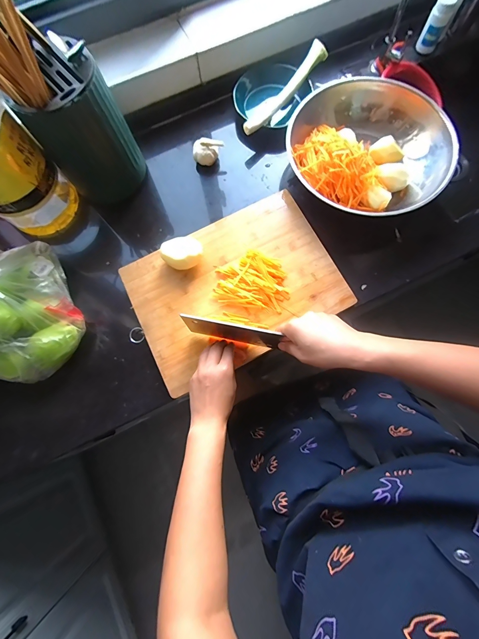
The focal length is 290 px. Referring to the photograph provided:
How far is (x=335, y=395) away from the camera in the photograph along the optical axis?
0.614 metres

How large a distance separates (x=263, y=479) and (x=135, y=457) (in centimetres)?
94.4

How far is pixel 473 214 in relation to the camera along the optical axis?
1.900 feet

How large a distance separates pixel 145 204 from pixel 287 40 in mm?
489

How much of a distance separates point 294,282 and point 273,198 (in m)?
0.182

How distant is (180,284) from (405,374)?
1.284 feet

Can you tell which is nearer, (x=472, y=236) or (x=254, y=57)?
(x=472, y=236)

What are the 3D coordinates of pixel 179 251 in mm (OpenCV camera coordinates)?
(-109, -122, 518)

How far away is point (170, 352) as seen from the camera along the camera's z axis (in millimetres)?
516

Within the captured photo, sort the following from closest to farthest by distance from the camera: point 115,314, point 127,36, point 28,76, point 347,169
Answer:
point 28,76, point 347,169, point 127,36, point 115,314

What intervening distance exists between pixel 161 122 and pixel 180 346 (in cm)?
51.6

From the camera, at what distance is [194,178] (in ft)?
2.065

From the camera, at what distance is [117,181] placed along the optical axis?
551mm

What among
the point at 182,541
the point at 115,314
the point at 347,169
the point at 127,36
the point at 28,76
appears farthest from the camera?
the point at 115,314

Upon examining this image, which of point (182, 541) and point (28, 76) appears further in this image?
point (28, 76)

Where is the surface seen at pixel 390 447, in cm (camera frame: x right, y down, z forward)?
(19.5, 16.5, 37.3)

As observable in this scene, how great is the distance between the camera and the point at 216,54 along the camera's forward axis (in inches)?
24.35

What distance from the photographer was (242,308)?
52.5 cm

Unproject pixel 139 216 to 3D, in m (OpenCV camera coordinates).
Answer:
(-0.215, -0.222, 0.623)

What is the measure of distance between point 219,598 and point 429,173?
0.757 metres

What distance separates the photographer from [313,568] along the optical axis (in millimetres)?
268

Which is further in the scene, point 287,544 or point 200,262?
point 200,262

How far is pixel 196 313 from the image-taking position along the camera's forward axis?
20.96 inches
